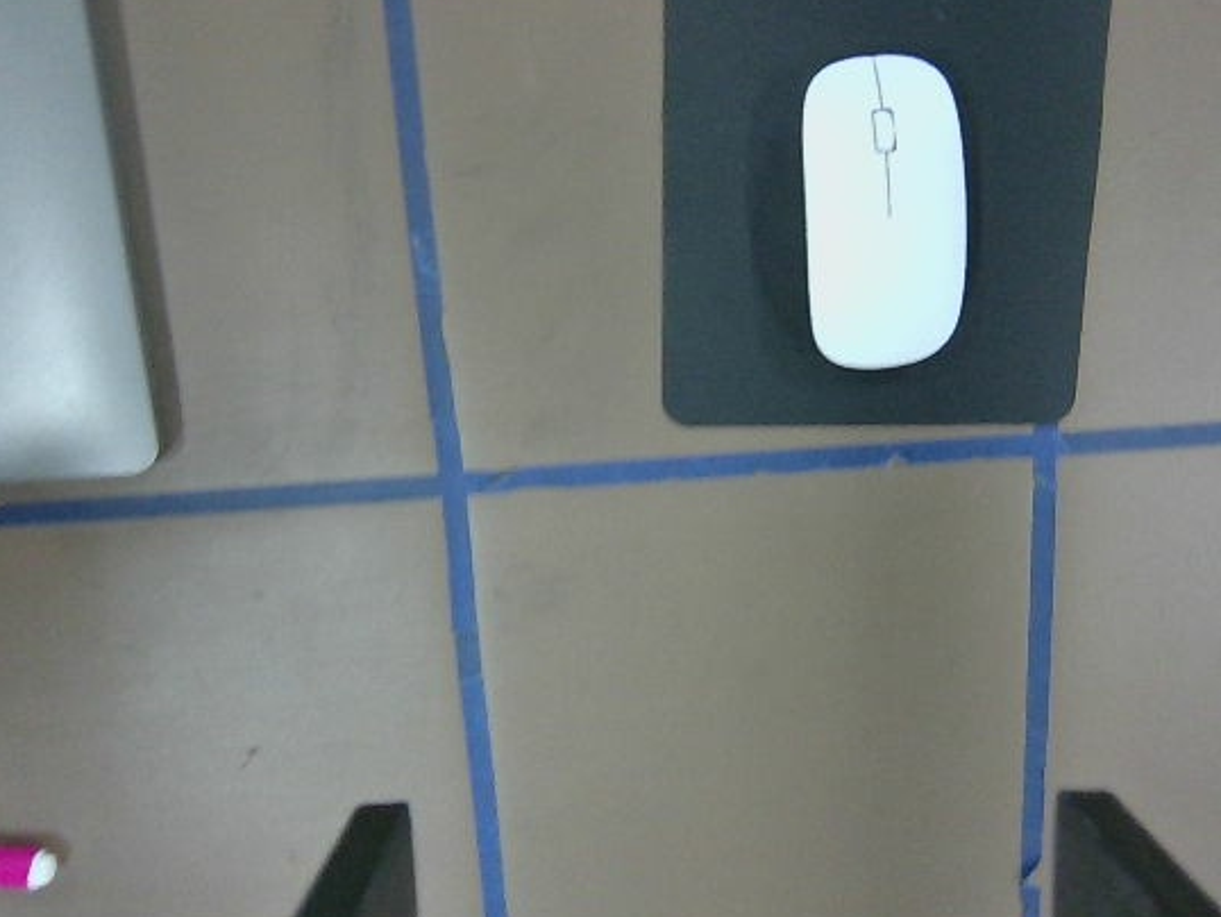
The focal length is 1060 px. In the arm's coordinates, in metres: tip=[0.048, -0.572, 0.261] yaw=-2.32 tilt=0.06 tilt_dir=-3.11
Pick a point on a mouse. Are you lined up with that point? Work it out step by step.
Mouse: pixel (883, 173)
Where the gripper would land: (652, 484)
Gap right in the image ≈ 0.083 m
Gap up in the image ≈ 0.115 m
Image right, in the arm's axes = (cos(yaw), sin(yaw)) = (cos(-2.32), sin(-2.32)) = (-0.681, -0.732)
Image up, in the arm's axes = (-sin(yaw), cos(yaw)) = (0.732, -0.681)
Move = gap right × image right + gap up × image up = 0.083 × (-0.681, -0.732) + 0.115 × (0.732, -0.681) = (0.028, -0.139) m
Target = tip + move = (0.048, -0.572) + (0.028, -0.139) = (0.076, -0.711) m
Distance to move = √(0.028² + (-0.139)²) = 0.142 m
Lined up (within 0.02 m)? 0.142 ≥ 0.02, so no
